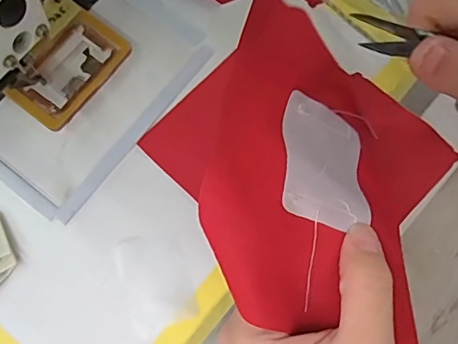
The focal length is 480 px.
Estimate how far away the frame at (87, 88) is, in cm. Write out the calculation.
Opposite edges: (107, 24), (30, 116)
Physical size ~ 8.1 cm
Size in the image = sqrt((107 - 30)**2 + (116 - 24)**2) = 120 px
Depth = focal length * physical size / size in the image = 480 * 8.1 / 120 = 32.4 cm
